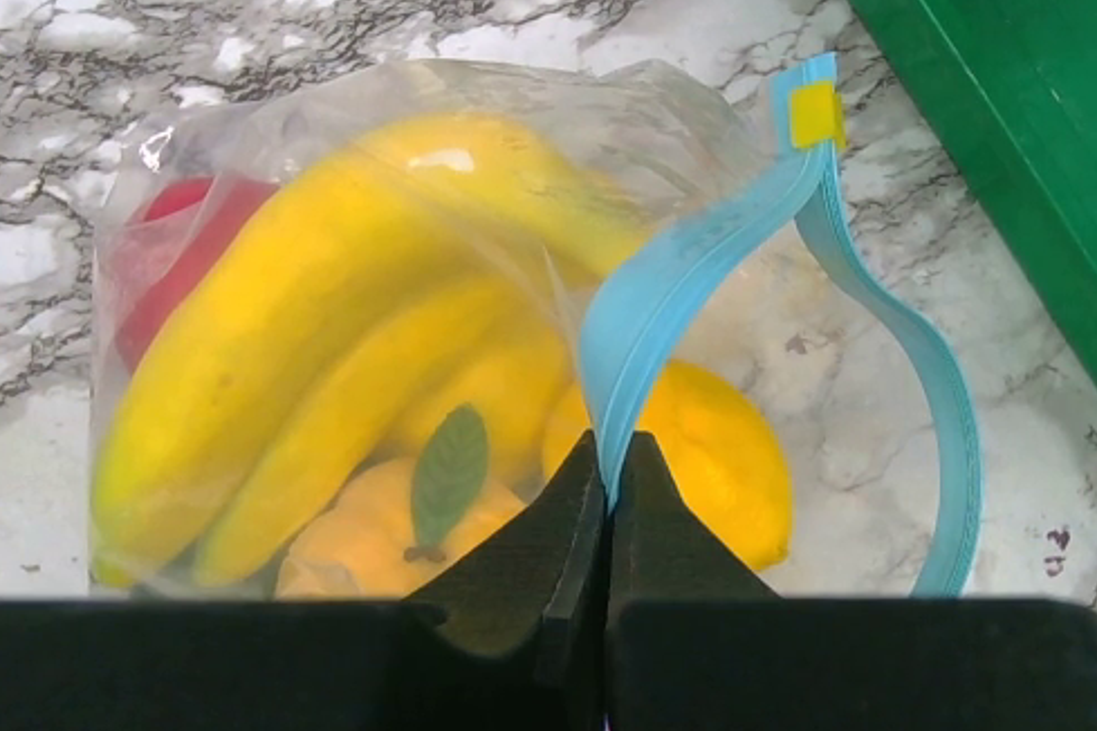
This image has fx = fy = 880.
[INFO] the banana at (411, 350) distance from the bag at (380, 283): 0.023 m
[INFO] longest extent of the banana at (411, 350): 0.110 m
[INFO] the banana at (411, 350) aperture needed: 0.022 m
